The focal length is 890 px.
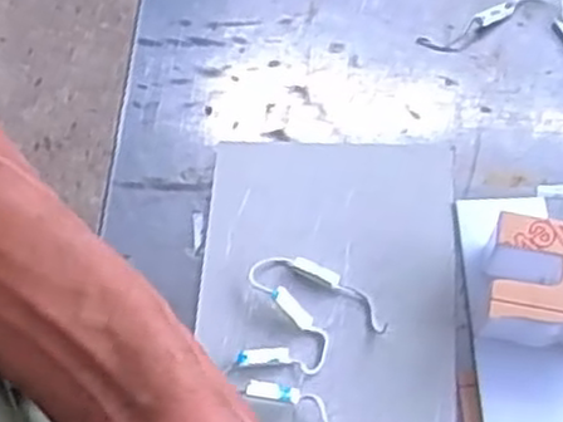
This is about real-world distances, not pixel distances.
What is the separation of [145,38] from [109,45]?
99.5cm

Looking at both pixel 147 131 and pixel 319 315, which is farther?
pixel 147 131

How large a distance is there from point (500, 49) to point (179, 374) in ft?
1.100

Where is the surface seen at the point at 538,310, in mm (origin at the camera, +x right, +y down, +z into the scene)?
(123, 48, 425)

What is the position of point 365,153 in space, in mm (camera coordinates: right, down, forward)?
(49, -34, 522)

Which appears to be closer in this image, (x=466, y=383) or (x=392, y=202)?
(x=466, y=383)

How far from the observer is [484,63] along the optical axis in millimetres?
543

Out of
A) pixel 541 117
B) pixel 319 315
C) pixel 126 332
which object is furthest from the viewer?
pixel 541 117

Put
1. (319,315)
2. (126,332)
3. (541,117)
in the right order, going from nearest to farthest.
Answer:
(126,332), (319,315), (541,117)

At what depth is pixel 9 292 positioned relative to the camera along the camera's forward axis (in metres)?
0.312

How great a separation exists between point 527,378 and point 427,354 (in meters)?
0.052

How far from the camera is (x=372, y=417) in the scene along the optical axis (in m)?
0.450

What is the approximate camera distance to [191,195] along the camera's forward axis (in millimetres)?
521

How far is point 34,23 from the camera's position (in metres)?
1.559

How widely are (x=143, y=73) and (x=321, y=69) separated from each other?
0.110m

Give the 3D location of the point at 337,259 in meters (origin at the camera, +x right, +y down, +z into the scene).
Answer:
(0.031, 0.026, 0.487)

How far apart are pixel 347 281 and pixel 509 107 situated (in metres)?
0.149

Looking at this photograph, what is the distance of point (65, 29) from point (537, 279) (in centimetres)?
126.6

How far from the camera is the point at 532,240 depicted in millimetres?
441

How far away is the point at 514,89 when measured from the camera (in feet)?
1.751

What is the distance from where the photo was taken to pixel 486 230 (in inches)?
19.17

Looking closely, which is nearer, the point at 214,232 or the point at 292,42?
the point at 214,232

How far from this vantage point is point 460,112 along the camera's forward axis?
52.8cm
